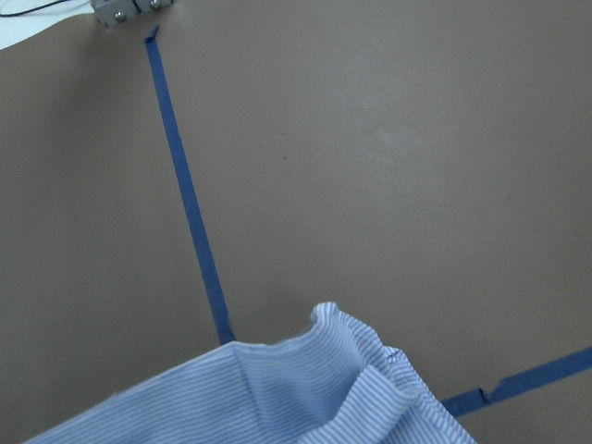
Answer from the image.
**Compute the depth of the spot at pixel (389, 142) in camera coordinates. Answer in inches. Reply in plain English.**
Measured from the camera, the spot at pixel (389, 142) is 11.8 in away.

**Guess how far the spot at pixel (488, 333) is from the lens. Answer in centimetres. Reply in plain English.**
Seen from the camera, the spot at pixel (488, 333) lies at a depth of 24.1 cm.

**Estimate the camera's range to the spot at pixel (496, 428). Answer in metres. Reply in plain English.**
The distance between the lens and the spot at pixel (496, 428) is 0.221 m.

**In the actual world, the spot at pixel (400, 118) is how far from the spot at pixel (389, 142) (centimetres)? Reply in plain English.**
The spot at pixel (400, 118) and the spot at pixel (389, 142) are 2.1 cm apart.

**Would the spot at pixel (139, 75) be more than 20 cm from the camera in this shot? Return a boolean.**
True

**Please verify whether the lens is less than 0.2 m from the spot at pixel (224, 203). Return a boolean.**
False

